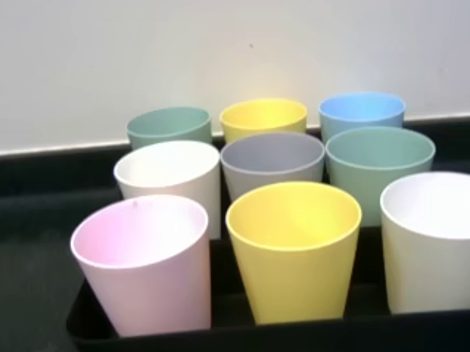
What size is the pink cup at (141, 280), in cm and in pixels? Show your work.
Real size ≈ 8.4 cm
Edge pixels: (137, 198), (144, 334)
Size in the image = √((144 - 137)² + (334 - 198)²) = 136 px
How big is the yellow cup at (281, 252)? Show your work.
Real size ≈ 6.6 cm
Edge pixels: (236, 256), (355, 246)
Size in the image = √((355 - 236)² + (256 - 246)²) = 119 px
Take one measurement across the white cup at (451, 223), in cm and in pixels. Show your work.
Real size ≈ 8.4 cm
Edge pixels: (448, 172), (457, 308)
Size in the image = √((457 - 448)² + (308 - 172)²) = 136 px
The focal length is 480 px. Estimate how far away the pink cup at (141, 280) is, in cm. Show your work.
Distance = focal length × real size / size in the image = 480 × 8.4 / 136 = 29.6 cm
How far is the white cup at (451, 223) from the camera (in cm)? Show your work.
Distance = focal length × real size / size in the image = 480 × 8.4 / 136 = 29.6 cm
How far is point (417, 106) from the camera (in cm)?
47.2
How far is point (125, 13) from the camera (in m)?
0.423
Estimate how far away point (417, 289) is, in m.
0.277
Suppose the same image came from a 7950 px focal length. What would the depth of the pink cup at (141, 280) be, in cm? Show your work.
Distance = focal length × real size / size in the image = 7950 × 8.4 / 136 = 491.0 cm
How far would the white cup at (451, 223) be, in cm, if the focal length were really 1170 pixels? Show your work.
Distance = focal length × real size / size in the image = 1170 × 8.4 / 136 = 72.3 cm
